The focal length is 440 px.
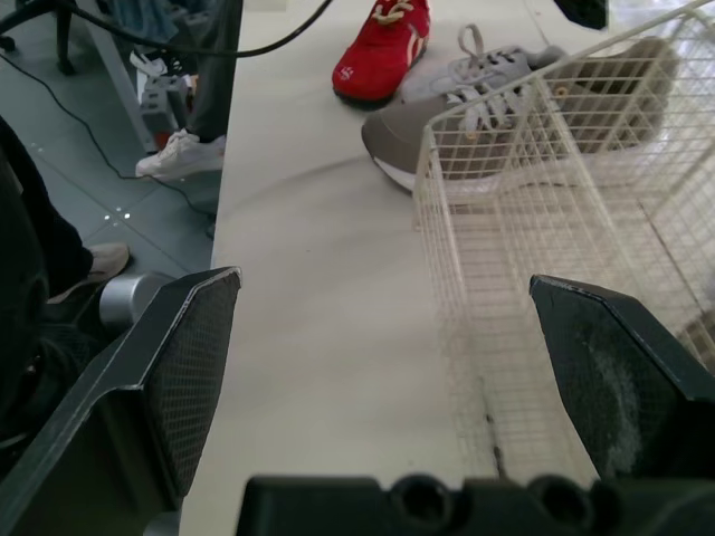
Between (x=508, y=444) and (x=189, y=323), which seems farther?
(x=508, y=444)

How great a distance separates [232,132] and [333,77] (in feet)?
0.383

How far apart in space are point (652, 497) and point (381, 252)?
304 mm

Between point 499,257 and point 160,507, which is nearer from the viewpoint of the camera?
point 160,507

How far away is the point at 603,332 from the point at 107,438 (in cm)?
7.8

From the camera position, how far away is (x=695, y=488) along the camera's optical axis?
48 millimetres

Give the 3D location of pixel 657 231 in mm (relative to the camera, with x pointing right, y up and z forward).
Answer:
(245, 25, 348)

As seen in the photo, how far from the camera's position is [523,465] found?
10.20 inches

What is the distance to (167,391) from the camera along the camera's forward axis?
0.064 metres

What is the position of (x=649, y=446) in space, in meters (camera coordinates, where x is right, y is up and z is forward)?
(0.043, -0.027, 0.063)

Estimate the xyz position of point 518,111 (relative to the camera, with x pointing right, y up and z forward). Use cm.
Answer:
(11.1, 10.3, 29.4)

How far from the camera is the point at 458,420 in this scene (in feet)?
0.905

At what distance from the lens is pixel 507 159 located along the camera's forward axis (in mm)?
331

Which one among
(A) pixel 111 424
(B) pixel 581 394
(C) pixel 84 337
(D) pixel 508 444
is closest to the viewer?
(A) pixel 111 424

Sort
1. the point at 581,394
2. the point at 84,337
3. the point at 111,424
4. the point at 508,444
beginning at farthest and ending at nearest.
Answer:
the point at 84,337, the point at 508,444, the point at 581,394, the point at 111,424

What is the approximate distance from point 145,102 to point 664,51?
3.928ft

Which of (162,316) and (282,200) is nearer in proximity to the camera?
(162,316)

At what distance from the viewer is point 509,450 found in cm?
26.4

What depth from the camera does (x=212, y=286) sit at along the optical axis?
86 mm

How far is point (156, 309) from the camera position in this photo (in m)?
0.072

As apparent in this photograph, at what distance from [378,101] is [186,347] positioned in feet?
1.401

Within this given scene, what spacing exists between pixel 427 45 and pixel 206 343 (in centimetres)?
51.9

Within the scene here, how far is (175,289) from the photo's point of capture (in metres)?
0.078
